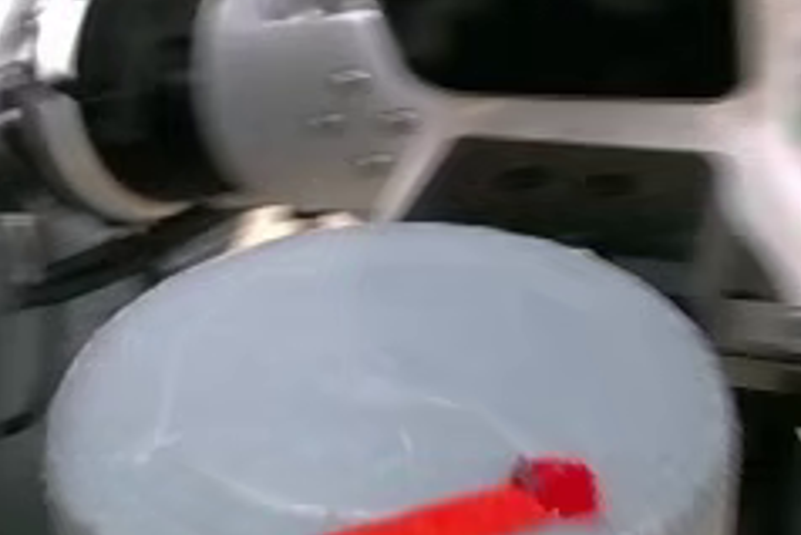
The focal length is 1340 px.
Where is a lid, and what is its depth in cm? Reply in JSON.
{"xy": [321, 385], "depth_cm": 8.8}
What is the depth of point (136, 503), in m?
0.080
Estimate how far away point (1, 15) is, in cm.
30.1
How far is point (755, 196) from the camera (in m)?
0.148
